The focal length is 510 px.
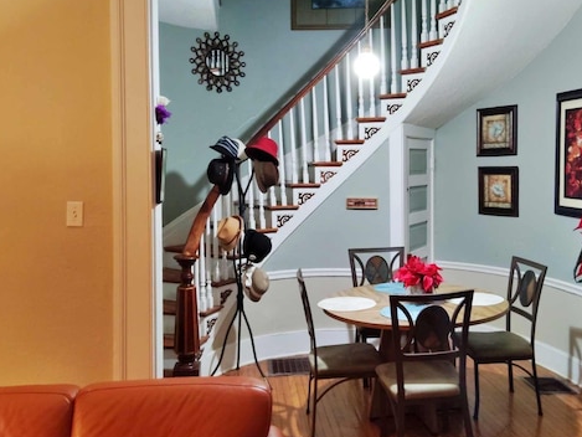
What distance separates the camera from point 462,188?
4675 mm

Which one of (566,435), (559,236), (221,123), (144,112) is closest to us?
(144,112)

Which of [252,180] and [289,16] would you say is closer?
[252,180]

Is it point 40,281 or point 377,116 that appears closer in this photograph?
point 40,281

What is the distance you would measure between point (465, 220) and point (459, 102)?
109 cm

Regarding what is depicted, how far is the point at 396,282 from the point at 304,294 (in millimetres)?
996

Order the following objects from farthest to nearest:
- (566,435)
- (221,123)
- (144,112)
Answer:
(221,123) > (566,435) > (144,112)

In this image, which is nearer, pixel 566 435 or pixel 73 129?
pixel 73 129

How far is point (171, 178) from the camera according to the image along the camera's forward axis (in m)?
5.12

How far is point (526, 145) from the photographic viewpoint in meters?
3.99

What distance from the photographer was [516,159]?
4095 millimetres

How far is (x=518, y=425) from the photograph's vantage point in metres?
3.01

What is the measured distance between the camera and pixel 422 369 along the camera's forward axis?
9.05 feet

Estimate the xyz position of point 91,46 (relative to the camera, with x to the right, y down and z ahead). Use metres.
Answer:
(-0.92, -0.80, 2.38)

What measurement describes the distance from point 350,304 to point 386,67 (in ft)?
7.86

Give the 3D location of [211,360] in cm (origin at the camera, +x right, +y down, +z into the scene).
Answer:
(-59, 106, 395)

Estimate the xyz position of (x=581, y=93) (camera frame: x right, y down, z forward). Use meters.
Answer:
(2.01, -0.86, 3.37)

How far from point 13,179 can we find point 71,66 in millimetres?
582

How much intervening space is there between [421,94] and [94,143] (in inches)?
106

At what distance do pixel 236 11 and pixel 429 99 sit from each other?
2.30 m

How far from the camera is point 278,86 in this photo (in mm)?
5332

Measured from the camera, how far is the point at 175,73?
16.7ft

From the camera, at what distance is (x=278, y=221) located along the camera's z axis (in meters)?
4.39
